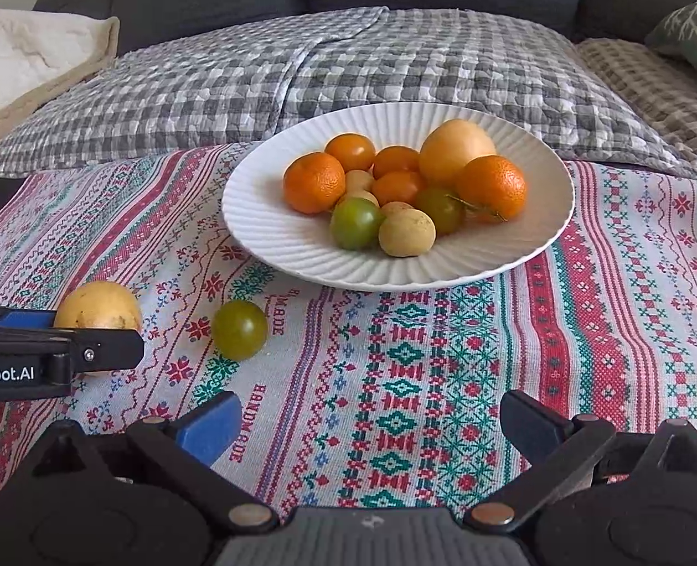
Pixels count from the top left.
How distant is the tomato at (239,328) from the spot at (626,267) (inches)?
8.6
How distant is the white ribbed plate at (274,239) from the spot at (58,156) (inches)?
17.6
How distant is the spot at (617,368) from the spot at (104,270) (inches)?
12.3
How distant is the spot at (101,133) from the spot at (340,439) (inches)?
18.0
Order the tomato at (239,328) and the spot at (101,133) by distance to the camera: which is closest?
tomato at (239,328)
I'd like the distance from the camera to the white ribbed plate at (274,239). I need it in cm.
21.5
